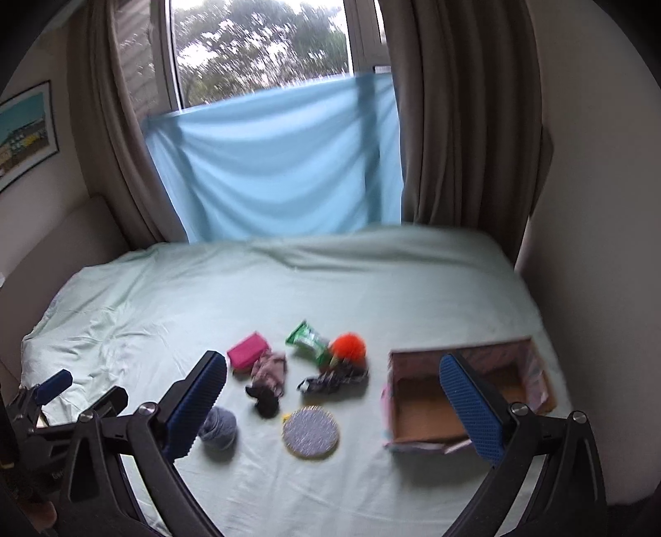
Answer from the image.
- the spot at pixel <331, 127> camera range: 880 mm
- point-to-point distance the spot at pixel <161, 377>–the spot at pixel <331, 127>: 1057 mm
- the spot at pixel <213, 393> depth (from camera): 94 mm
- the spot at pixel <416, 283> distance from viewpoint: 693 mm
